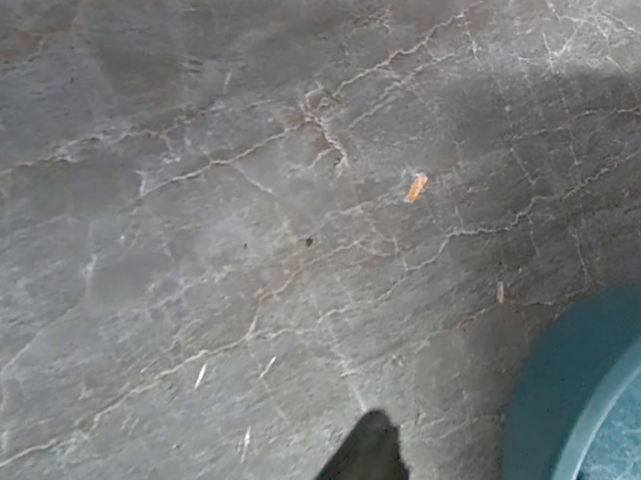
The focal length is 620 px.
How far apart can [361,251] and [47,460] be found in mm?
83

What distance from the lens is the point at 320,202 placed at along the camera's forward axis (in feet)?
0.596

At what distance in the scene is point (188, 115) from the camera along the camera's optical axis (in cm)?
17.9

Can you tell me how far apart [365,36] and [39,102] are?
0.079 m

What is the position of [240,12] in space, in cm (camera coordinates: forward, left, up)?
(17.5, 2.1, 5.7)

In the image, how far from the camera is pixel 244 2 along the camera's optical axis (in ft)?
0.572

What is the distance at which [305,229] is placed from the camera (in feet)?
0.599

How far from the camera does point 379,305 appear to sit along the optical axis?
0.186m

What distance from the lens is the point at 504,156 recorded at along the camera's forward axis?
18.0cm

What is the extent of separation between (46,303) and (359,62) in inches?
3.61

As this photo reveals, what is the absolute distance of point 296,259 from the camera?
0.184 metres

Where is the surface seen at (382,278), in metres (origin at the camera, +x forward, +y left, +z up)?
(0.185, -0.018, -0.010)

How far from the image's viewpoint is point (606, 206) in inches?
7.15

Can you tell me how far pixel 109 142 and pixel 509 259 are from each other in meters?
0.109

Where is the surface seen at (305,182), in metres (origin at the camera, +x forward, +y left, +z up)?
(0.181, 0.003, 0.015)

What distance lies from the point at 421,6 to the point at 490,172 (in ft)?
0.165

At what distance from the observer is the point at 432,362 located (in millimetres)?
188

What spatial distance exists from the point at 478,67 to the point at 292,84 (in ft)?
0.172
